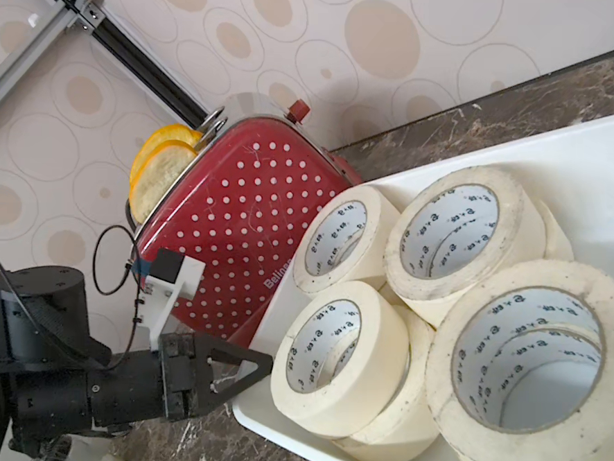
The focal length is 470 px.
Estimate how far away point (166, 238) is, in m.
0.497
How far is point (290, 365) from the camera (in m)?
0.387
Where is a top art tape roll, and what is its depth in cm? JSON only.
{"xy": [472, 226], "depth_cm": 38.3}
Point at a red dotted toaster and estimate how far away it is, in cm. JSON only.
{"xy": [237, 211], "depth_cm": 50.0}
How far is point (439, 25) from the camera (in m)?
0.537
